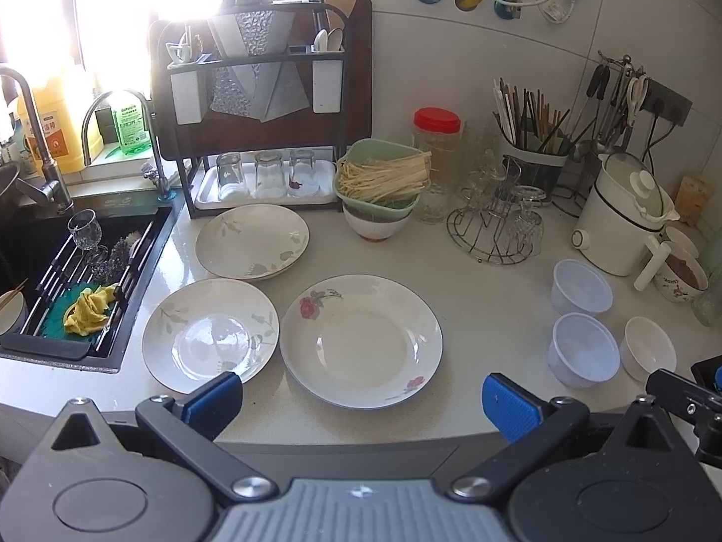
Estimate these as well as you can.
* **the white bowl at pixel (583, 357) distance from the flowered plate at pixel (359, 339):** 0.339 m
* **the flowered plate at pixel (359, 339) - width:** 0.199 m
